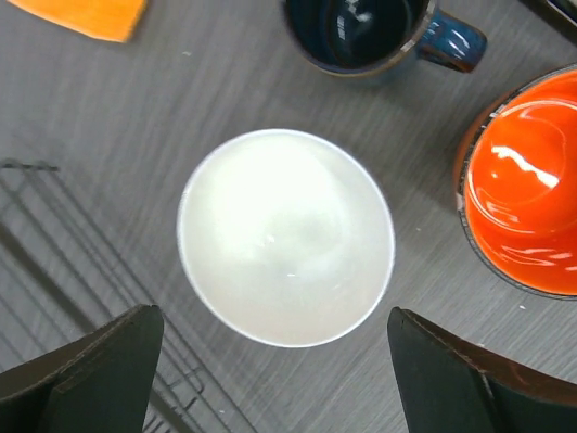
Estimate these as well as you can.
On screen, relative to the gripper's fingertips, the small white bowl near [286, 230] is higher.
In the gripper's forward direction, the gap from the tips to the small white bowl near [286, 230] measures 11.1cm.
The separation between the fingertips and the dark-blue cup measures 17.0cm.
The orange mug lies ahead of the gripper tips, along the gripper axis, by 10.0cm.
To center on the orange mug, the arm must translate right.
